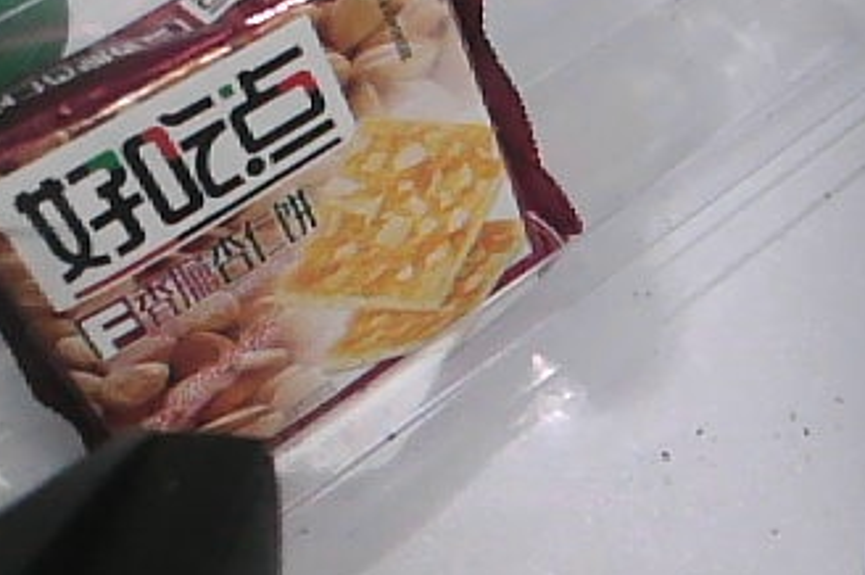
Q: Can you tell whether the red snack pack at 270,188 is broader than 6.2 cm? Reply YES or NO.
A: YES.
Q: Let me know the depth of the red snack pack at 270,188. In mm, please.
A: I'd estimate 305 mm.
